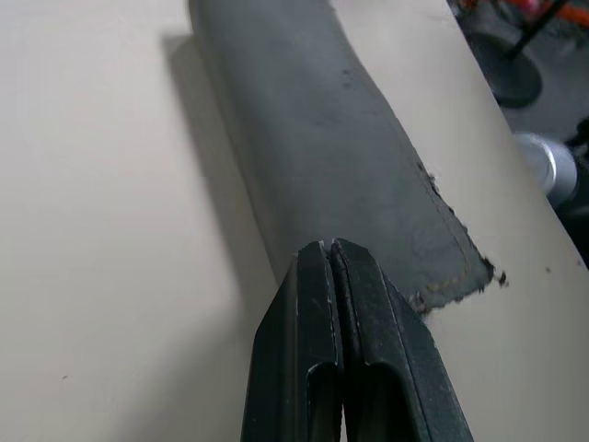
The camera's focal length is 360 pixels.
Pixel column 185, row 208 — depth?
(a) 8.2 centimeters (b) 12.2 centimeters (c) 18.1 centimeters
(b) 12.2 centimeters

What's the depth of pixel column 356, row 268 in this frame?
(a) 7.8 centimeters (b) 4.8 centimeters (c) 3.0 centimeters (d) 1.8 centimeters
(a) 7.8 centimeters

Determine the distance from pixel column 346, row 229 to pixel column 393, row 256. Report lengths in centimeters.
1.5 centimeters

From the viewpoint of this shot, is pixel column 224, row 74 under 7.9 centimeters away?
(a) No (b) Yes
(a) No

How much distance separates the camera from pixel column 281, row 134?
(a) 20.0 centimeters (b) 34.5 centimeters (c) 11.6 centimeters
(c) 11.6 centimeters

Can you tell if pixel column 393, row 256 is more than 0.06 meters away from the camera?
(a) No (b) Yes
(b) Yes

